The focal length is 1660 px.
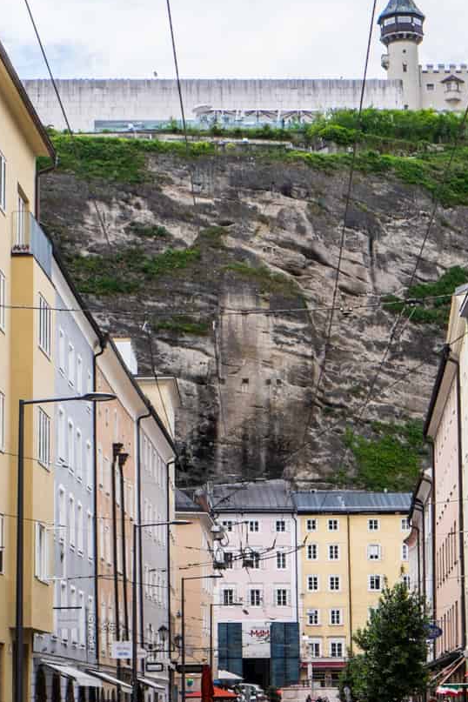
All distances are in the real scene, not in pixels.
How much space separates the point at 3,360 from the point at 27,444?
225 centimetres

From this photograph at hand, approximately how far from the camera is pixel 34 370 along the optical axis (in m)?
43.3

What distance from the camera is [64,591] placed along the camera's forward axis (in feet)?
165

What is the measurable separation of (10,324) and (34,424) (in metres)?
2.80

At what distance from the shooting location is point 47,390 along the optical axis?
45.5 meters

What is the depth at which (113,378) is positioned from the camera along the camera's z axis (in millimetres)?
64760

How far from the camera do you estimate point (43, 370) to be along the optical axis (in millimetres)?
44834

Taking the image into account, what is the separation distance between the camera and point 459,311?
59893 mm

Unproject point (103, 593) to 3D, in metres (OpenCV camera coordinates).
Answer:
(-4.74, 8.83, 60.42)

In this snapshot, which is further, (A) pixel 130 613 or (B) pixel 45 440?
(A) pixel 130 613

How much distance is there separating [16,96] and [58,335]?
30.3ft

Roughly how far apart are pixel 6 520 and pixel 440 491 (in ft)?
128

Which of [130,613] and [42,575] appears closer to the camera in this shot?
[42,575]

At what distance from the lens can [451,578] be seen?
69.9 meters

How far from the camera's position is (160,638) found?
248 ft

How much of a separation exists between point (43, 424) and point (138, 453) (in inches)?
1107

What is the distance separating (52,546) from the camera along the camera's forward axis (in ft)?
151

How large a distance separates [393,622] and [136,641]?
947 centimetres

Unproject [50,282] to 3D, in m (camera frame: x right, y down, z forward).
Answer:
(-5.09, -1.90, 45.76)

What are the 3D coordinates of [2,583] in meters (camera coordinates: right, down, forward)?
(-5.69, 5.70, 40.62)
